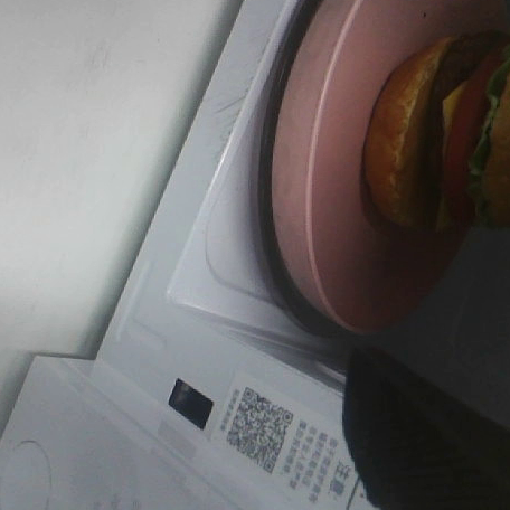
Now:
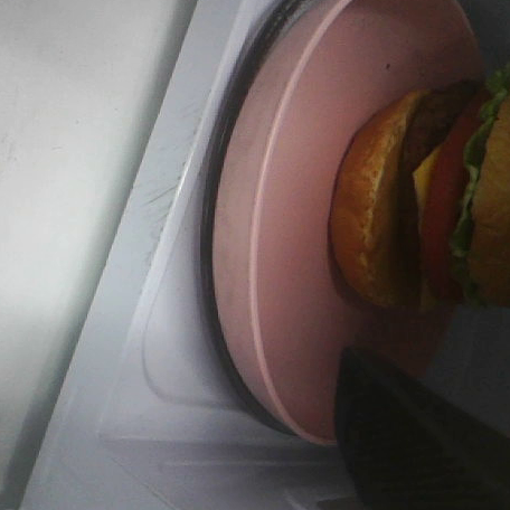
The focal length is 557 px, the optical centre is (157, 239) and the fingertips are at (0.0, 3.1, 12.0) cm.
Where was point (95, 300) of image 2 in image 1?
[166, 194]
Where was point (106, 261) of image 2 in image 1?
[177, 160]
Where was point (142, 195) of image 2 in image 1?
[213, 105]
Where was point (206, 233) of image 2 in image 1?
[268, 138]
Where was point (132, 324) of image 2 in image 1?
[200, 211]
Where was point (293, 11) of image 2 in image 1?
out of view
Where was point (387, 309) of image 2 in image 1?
[406, 231]
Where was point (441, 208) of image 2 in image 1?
[463, 133]
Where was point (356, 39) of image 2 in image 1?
out of view
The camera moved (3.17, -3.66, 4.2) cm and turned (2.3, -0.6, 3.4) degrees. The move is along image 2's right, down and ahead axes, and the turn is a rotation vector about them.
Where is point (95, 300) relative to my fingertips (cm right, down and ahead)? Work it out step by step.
Same point in image 1: (166, 194)
Lens distortion: small
With the camera's turn undone = (166, 194) rotated by (-2.3, 0.6, -3.4) degrees = (170, 216)
Disparity in y = 216 - 300 = -84 px
Pixels from centre = 216 - 239 = -23 px
Depth = (focal length * move down - pixels from centre * move ahead) / disparity = (557 * (-3.66) - (-23) * 4.2) / (-84) = (-2038.62 - (-96.6)) / (-84) = -1942.02 / (-84) = 23.1 cm
Right of the camera = (x - centre x) * depth / focal length = (95 - 157) * 23.1 / 557 = -2.6 cm
Down from the camera = (y - centre y) * depth / focal length = (300 - 239) * 23.1 / 557 = 2.5 cm
From the fingertips = (right, down, depth) - fingertips = (-2.6, 2.5, 23.1) - (0.0, 3.1, 12.0) = (-2.6, -0.6, 11.1) cm
If I closed now, would that point be between the fingertips? no
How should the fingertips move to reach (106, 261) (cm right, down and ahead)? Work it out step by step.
Same point in image 1: (177, 160)
Lens distortion: small
With the camera's turn undone = (177, 160) rotated by (-2.3, 0.6, -3.4) degrees = (179, 181)
Disparity in y = 181 - 261 = -80 px
Pixels from centre = 181 - 239 = -58 px
Depth = (focal length * move down - pixels from centre * move ahead) / disparity = (557 * (-3.66) - (-58) * 4.2) / (-80) = (-2038.62 - (-243.6)) / (-80) = -1795.02 / (-80) = 22.4 cm
Right of the camera = (x - centre x) * depth / focal length = (106 - 157) * 22.4 / 557 = -2.1 cm
Down from the camera = (y - centre y) * depth / focal length = (261 - 239) * 22.4 / 557 = 0.9 cm
From the fingertips = (right, down, depth) - fingertips = (-2.1, 0.9, 22.4) - (0.0, 3.1, 12.0) = (-2.1, -2.2, 10.4) cm
If I closed now, would that point be between the fingertips? no
